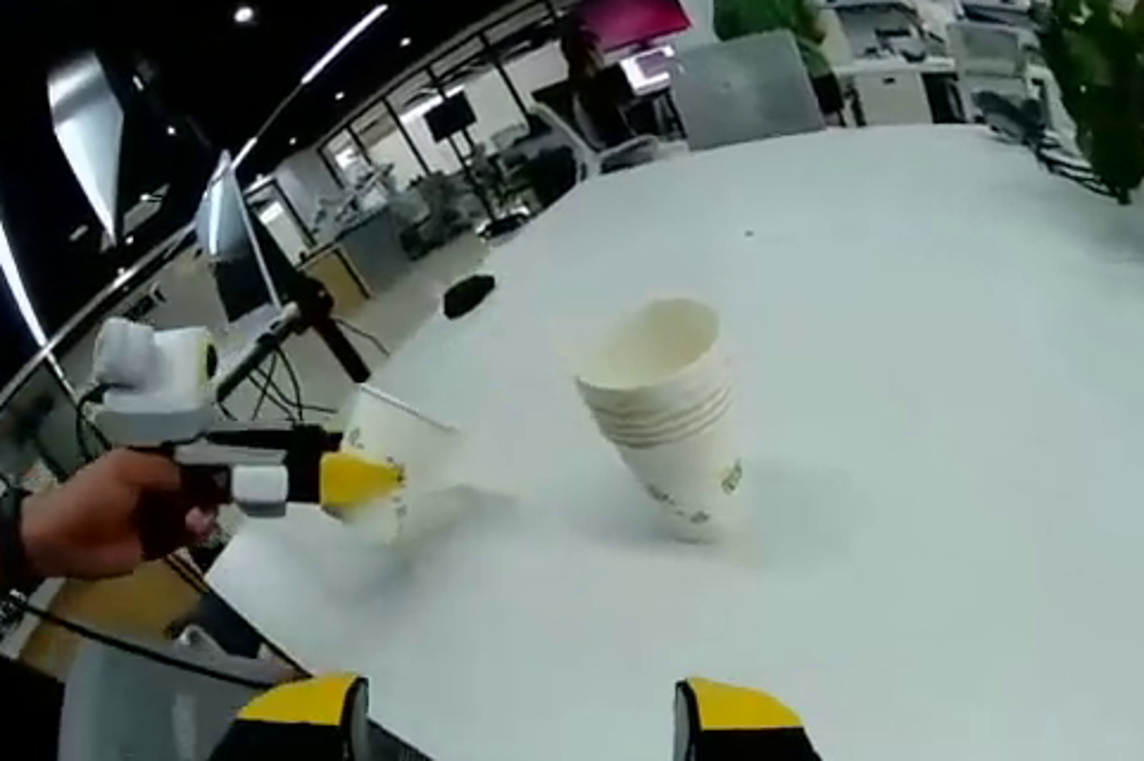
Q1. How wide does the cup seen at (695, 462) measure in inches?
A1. ~2.3 in

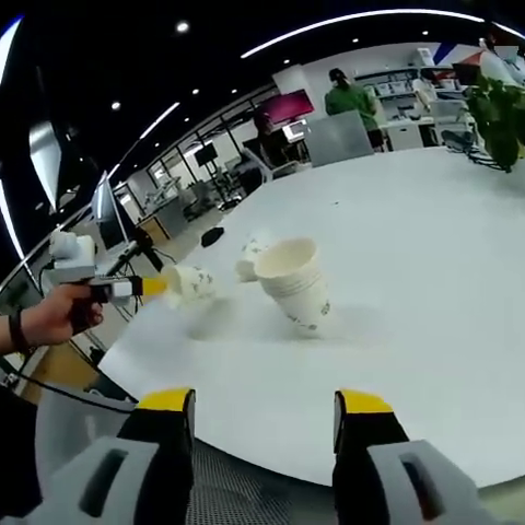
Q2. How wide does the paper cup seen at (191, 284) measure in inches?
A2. ~2.2 in

